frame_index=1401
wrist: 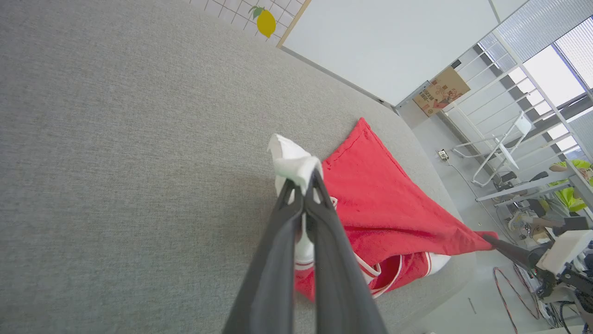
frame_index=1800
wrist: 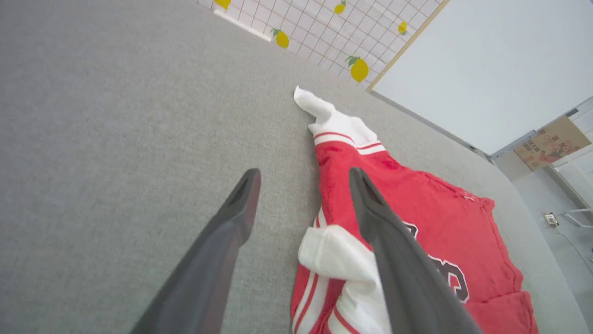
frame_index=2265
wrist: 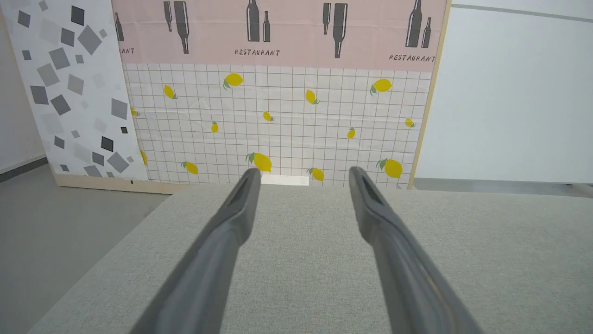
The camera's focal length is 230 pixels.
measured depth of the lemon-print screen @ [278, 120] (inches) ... 37.0
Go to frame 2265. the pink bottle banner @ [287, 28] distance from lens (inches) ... 31.9
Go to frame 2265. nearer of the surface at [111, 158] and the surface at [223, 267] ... surface at [223, 267]
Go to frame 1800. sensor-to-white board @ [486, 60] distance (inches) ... 40.4
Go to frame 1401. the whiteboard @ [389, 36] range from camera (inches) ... 48.2
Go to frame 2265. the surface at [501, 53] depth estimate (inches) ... 37.9
